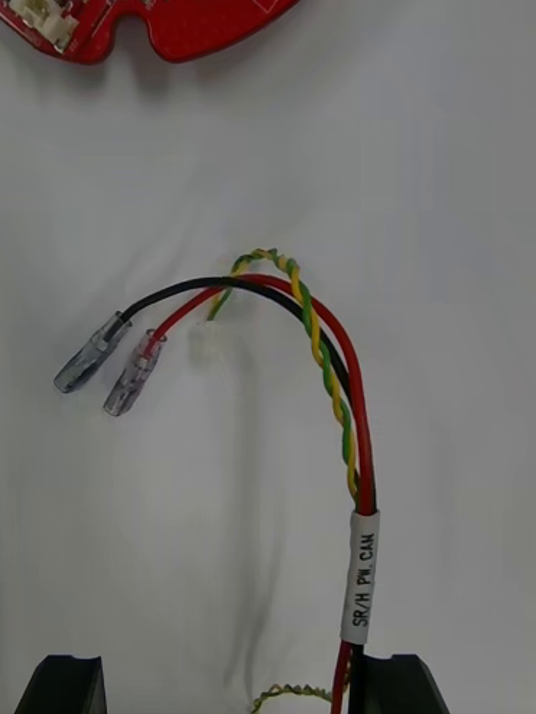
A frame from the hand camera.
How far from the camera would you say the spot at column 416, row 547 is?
16.1 cm
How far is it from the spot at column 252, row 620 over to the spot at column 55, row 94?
14.4 cm
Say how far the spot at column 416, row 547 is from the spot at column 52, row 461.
10.3 cm
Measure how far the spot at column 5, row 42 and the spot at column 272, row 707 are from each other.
19.2 cm
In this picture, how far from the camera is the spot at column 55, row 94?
11.4 cm
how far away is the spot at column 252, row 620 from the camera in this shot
16.3 cm
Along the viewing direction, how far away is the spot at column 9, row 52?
11.1 cm
